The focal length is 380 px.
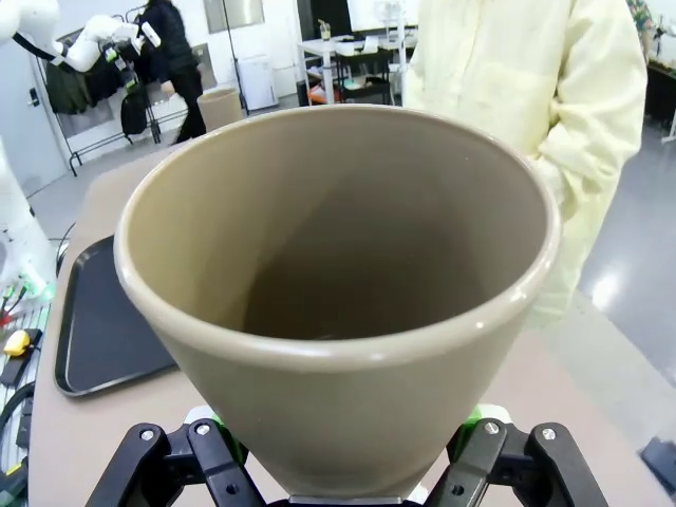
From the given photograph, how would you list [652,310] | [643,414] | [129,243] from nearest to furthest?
[129,243]
[643,414]
[652,310]

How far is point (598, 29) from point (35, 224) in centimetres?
114.1

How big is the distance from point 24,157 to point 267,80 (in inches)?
109.92

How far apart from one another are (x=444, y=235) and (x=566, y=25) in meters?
0.489

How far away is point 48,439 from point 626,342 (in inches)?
71.53

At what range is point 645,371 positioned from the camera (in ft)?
3.754

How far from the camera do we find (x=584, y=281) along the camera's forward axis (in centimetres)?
154.6

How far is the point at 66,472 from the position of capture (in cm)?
29.0

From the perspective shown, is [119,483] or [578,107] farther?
[578,107]

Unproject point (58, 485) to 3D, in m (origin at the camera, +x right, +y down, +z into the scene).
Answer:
(-0.298, 0.233, 0.277)

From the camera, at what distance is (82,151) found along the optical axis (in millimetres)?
3409

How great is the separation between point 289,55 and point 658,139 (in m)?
4.056

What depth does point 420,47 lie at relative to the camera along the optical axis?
2.182 feet

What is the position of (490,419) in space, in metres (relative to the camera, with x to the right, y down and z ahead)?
(0.043, 0.043, 0.096)

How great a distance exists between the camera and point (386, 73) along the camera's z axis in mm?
2853

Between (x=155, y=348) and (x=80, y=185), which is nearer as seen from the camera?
(x=155, y=348)

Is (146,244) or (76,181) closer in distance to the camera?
(146,244)

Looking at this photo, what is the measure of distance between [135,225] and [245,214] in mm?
41

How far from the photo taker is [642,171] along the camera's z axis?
227.2 centimetres

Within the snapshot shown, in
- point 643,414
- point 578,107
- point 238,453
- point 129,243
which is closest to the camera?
point 129,243

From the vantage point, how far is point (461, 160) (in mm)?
90

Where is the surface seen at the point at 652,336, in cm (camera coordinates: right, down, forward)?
(137.4, 30.8, 125.0)

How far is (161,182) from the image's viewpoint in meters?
0.079
